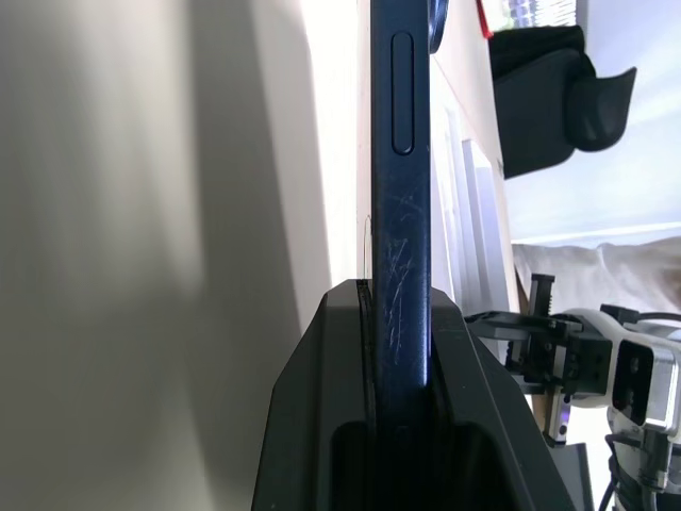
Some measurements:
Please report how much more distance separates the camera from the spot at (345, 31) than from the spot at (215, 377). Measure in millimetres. 83
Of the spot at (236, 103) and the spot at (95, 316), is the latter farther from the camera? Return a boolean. False
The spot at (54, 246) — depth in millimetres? 70
